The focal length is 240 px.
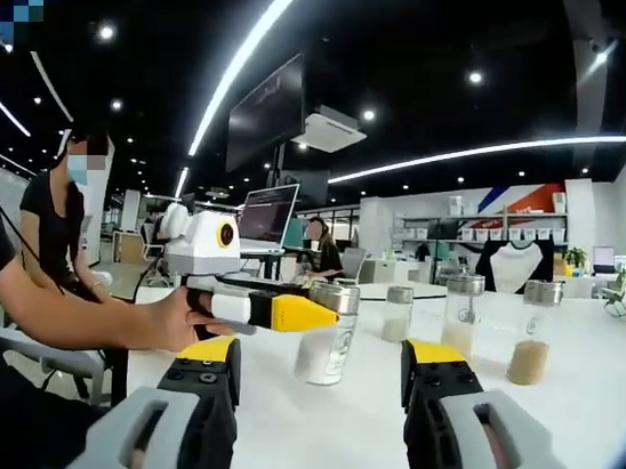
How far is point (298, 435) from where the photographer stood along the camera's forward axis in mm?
134

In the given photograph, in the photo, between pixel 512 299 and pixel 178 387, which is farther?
pixel 512 299

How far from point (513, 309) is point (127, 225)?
701.3 cm

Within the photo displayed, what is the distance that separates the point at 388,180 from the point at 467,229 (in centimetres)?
221.5

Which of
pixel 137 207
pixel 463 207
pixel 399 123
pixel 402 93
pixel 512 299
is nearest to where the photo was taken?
pixel 512 299

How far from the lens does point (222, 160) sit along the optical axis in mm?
5111

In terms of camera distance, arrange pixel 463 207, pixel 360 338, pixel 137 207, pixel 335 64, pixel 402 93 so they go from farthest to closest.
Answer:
pixel 137 207, pixel 463 207, pixel 402 93, pixel 335 64, pixel 360 338

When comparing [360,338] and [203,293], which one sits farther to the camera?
[360,338]

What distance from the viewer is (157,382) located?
0.159 m

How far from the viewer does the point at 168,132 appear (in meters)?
3.824

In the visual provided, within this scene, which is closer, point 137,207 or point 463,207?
point 463,207

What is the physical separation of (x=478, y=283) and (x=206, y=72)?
3.407 metres

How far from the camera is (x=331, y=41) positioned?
1.964 metres

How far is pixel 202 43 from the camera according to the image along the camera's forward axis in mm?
1866

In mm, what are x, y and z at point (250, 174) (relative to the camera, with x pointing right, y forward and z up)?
(-1471, 5435, 1422)

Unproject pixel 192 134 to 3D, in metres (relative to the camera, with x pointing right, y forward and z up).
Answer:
(-2.327, 3.932, 1.920)

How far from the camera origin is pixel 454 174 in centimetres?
455.8

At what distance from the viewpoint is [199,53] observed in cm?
201.0

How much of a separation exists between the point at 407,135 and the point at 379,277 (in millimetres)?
2458

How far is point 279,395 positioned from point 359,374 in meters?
0.100

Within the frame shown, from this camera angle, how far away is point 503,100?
2.056m

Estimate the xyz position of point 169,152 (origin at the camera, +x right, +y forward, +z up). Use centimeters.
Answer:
(-332.5, 463.3, 188.7)

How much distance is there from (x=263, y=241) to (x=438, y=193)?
17.817 ft
